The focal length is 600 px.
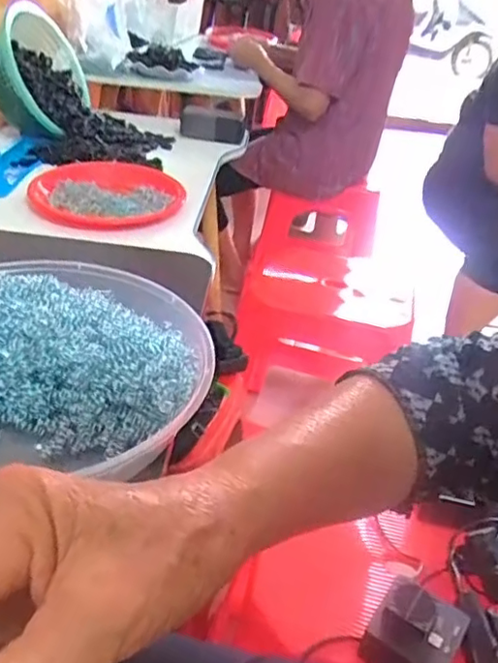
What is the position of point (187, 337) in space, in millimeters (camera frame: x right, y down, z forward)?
(-45, 4, 434)

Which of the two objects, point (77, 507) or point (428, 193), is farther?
point (428, 193)

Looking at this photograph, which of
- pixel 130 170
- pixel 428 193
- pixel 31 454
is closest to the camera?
pixel 31 454

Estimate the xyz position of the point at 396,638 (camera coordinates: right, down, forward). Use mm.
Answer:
(129, 269, 535)

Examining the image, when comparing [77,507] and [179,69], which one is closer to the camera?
[77,507]

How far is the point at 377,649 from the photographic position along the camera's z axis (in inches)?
21.06

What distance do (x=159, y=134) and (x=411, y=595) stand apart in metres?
1.03

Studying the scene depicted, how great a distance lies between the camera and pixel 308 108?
157.4 centimetres

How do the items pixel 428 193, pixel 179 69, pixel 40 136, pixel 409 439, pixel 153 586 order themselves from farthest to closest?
1. pixel 428 193
2. pixel 179 69
3. pixel 40 136
4. pixel 409 439
5. pixel 153 586

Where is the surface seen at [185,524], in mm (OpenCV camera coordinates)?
(-20, 60, 186)

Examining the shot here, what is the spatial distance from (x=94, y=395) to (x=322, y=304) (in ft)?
2.56

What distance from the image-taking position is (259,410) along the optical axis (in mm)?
1626

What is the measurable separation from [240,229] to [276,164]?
1.552ft

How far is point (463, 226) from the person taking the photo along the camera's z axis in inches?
65.61

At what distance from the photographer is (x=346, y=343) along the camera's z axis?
1.11m

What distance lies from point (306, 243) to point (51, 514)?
6.400 ft

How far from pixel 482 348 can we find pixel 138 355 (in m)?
0.21

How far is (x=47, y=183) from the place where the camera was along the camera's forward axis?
0.92 meters

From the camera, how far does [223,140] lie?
1271 millimetres

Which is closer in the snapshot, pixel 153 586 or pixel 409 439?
pixel 153 586

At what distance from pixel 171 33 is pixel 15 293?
1855 mm

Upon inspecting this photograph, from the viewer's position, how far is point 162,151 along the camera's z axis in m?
1.17

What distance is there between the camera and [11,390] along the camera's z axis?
370mm
